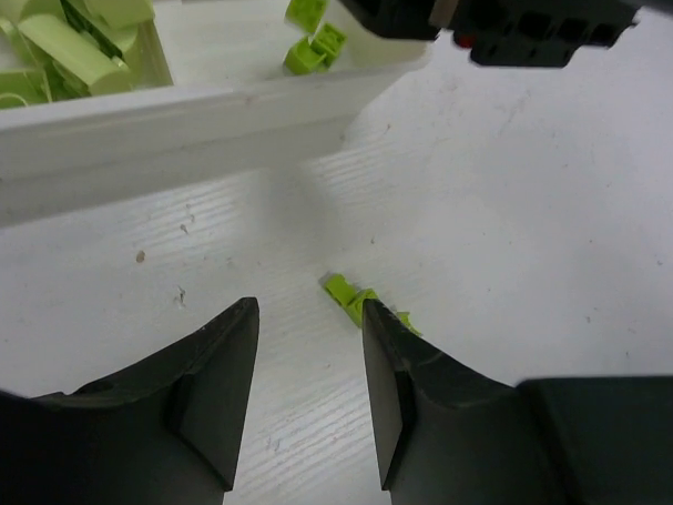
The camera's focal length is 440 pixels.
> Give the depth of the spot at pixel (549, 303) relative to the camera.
11.1 inches
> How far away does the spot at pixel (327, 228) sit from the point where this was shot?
9.4 inches
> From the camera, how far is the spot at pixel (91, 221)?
7.8 inches
